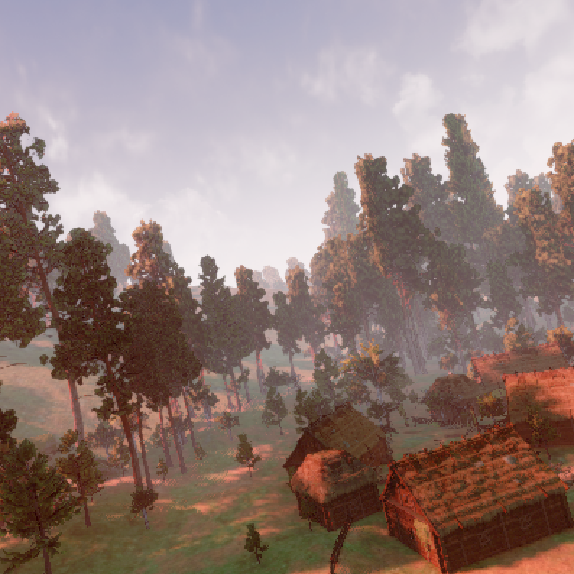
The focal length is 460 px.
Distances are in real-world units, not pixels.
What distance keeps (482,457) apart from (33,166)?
76.1 m

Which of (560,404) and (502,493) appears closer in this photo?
(502,493)

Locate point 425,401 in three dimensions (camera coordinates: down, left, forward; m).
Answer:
(19.68, -22.70, 80.06)

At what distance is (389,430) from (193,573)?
40.2 meters

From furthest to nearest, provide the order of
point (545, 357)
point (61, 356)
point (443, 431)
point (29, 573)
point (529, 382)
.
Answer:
1. point (545, 357)
2. point (443, 431)
3. point (529, 382)
4. point (61, 356)
5. point (29, 573)

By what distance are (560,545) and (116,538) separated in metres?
42.5

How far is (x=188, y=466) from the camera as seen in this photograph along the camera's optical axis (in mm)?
72513

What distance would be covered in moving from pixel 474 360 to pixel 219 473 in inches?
1821

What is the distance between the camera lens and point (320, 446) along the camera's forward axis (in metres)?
55.8

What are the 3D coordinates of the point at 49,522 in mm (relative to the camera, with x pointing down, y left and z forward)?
(22411, 22524, 40157)

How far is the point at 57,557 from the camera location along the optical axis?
44.9 meters

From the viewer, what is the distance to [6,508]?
3979cm

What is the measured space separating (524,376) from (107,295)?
54238 millimetres

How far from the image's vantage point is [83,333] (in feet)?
184

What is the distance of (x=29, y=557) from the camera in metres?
38.7

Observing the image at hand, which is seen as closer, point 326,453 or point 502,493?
point 502,493

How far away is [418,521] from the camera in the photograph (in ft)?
127

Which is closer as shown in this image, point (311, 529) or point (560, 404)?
point (311, 529)

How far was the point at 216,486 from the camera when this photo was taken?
63263 millimetres

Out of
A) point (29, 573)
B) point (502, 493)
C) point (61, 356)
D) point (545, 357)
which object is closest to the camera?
point (502, 493)

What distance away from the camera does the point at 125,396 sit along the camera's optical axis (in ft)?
183

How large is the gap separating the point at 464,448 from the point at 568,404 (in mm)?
20857

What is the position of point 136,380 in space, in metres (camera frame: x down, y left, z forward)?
(13.83, 22.02, 64.03)
